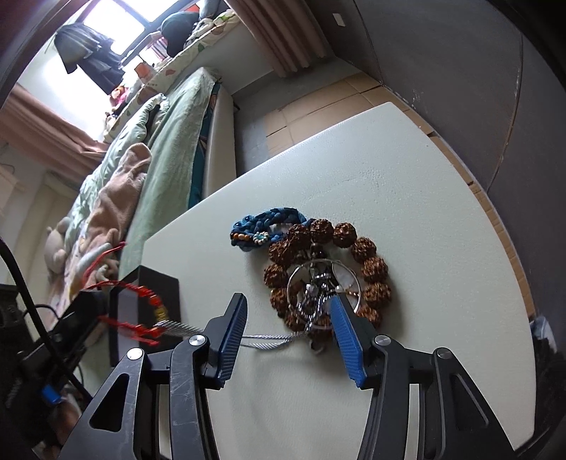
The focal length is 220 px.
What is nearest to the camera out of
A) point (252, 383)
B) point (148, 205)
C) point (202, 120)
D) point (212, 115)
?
point (252, 383)

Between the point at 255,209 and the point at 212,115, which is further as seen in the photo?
the point at 212,115

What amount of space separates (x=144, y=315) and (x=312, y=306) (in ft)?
0.565

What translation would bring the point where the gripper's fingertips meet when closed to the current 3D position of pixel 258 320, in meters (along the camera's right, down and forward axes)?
(-0.026, 0.031, 0.053)

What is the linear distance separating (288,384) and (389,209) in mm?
160

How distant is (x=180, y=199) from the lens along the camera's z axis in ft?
1.612

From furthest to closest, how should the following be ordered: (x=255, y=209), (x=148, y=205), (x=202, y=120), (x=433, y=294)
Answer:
(x=202, y=120)
(x=148, y=205)
(x=255, y=209)
(x=433, y=294)

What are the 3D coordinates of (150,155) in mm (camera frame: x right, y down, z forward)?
(-426, -276, 548)

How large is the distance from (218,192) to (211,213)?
32mm

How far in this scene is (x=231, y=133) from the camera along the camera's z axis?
99.1 centimetres

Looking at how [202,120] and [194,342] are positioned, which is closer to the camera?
[194,342]

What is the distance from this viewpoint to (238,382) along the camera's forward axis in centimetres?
16.6

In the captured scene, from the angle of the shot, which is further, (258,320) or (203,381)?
(258,320)

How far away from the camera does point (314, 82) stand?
1.080m

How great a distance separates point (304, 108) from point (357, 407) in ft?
4.035

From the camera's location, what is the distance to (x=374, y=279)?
5.35 inches

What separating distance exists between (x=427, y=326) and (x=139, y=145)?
79.1 centimetres

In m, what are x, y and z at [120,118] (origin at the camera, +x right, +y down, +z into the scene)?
(-1.396, -1.054, 1.210)

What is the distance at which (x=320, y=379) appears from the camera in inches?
5.43

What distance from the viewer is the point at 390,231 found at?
0.503 ft

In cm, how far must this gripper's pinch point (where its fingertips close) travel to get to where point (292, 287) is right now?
3.1

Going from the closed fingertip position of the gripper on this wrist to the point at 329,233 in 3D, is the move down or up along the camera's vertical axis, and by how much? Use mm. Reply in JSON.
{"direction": "up", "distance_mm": 44}

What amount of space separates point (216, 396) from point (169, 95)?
1619 mm

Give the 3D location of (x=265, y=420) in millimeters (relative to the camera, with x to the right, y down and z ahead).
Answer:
(-18, 150, 140)

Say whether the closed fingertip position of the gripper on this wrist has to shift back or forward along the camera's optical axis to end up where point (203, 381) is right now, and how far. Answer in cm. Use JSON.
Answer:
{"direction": "back", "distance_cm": 6.5}

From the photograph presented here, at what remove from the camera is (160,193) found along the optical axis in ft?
1.433

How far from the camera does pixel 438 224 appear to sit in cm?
13.4
